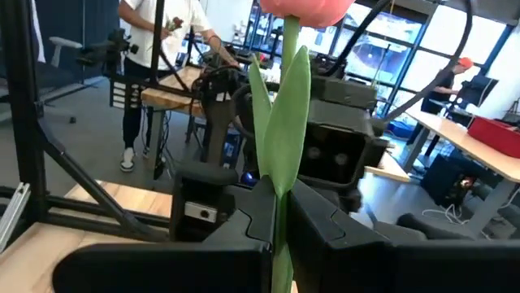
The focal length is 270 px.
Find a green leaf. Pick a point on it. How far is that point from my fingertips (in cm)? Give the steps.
Where the fingertips would meet: at (284, 189), depth: about 10.9 cm
Green leaf: at (284, 137), depth: about 9.7 cm
Ahead = object depth - fingertip depth = 9.7 - 10.9 = -1.2 cm
Right of the fingertips: about -0.1 cm
Down from the fingertips: about -2.1 cm
Straight-line distance = sqrt(ahead^2 + right^2 + down^2) = sqrt((-1.2)^2 + (-0.1)^2 + (-2.1)^2) = 2.4 cm
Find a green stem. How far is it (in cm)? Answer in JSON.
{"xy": [291, 20], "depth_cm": 10.5}
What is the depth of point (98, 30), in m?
3.303
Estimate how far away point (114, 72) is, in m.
1.594
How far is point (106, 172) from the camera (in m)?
2.060
